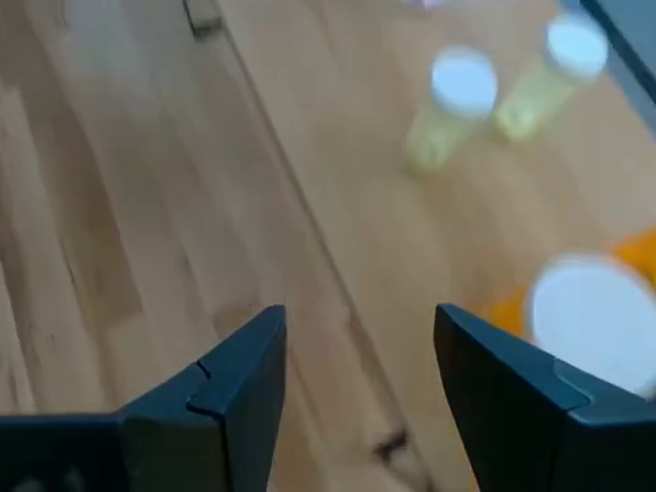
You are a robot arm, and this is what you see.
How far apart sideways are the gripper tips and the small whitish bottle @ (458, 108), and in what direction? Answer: 0.039 meters to the right
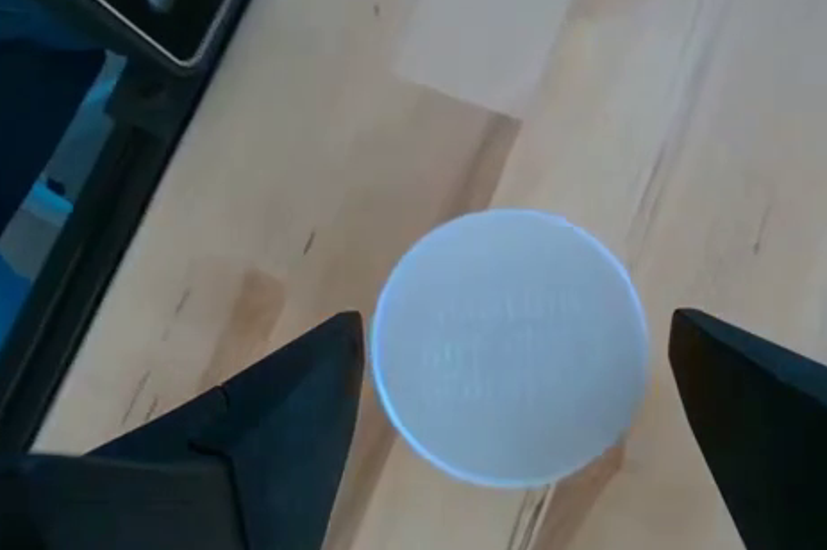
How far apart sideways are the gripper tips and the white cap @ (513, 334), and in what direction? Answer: 0.004 meters to the left
